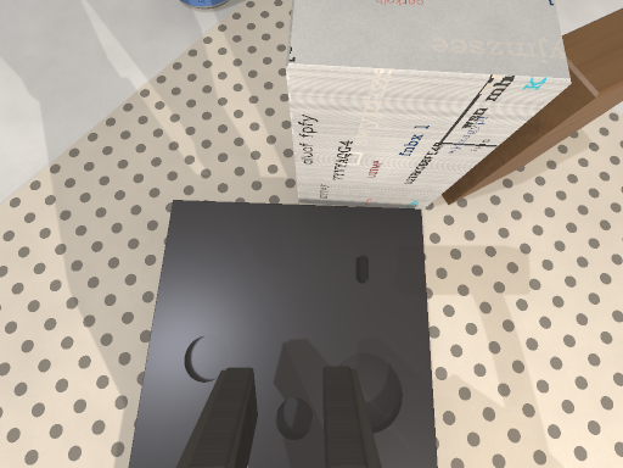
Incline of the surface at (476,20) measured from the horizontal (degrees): 0
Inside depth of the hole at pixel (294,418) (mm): 7
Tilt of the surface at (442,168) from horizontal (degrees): 90
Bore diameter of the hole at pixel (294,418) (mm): 18
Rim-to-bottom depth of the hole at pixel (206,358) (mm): 4
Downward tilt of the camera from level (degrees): 76
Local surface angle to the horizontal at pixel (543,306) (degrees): 0
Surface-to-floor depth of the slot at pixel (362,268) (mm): 10
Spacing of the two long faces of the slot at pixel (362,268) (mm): 7
